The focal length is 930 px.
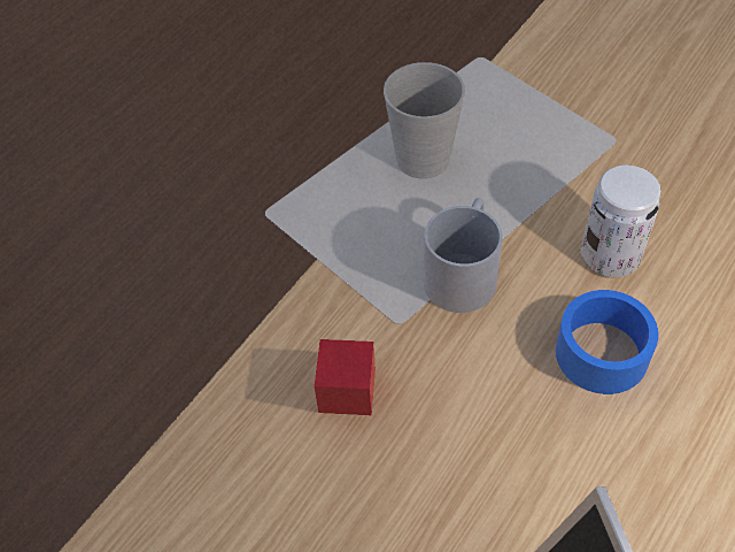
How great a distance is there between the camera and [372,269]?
3.381 ft

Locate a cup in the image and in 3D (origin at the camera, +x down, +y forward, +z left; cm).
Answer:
[424, 135], at (-15.7, 103.5, -6.3)

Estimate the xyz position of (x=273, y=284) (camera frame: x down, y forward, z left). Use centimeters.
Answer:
(2.0, 212.2, 21.4)

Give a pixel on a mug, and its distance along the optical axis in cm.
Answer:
(462, 245), 102.2 cm

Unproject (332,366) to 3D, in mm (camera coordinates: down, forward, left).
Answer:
(87, 898, 34)

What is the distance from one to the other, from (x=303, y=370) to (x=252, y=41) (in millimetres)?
1854

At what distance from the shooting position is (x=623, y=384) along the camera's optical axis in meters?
0.92

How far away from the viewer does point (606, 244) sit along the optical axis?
0.97m

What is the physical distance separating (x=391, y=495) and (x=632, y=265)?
360 mm

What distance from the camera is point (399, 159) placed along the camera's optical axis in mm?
1101

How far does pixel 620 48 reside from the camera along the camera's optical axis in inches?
48.57

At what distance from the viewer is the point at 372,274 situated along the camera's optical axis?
1.03m

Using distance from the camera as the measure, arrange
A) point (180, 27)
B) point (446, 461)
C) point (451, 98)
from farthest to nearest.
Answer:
1. point (180, 27)
2. point (451, 98)
3. point (446, 461)

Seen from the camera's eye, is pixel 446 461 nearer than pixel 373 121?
Yes

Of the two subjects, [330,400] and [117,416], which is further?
[117,416]

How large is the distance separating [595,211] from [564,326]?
4.98 inches

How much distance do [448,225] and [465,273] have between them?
7.7 cm

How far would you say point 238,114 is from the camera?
245.7cm

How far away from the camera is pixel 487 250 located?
100.4 centimetres

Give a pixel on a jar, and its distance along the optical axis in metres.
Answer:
[620, 221], 0.935 metres

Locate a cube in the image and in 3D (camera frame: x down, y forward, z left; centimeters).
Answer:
(345, 377), at (9.7, 89.0, 2.1)
